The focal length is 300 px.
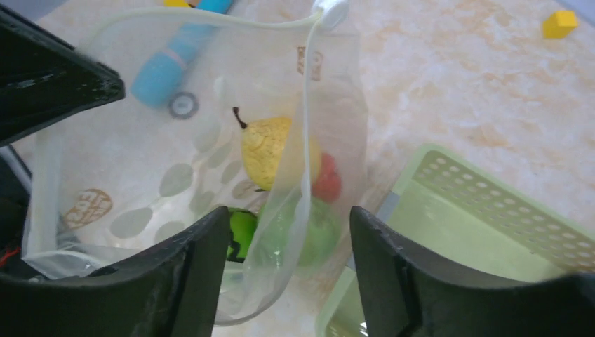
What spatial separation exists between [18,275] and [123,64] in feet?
0.931

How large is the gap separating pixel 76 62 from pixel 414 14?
1.435ft

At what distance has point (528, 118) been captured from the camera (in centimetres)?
39.2

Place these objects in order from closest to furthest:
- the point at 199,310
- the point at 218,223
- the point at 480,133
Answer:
the point at 199,310 < the point at 218,223 < the point at 480,133

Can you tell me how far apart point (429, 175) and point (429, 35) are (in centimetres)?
22.3

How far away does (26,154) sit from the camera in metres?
0.386

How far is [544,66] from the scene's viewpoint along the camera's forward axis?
1.357 feet

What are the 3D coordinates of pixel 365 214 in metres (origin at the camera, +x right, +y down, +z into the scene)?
(0.029, 0.019, 0.129)

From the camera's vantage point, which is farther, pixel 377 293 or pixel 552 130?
pixel 552 130

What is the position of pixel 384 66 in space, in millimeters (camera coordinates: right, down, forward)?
(118, -143, 414)

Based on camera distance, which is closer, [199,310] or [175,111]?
[199,310]

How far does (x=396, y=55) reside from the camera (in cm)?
41.9

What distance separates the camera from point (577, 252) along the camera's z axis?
29.8cm

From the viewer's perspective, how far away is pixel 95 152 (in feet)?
1.257

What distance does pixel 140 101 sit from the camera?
1.317 feet

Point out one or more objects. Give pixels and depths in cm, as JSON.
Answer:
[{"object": "zip-top bag", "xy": [140, 176], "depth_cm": 37.4}]

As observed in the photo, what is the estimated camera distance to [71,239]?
35.3cm

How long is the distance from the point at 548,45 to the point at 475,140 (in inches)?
7.57
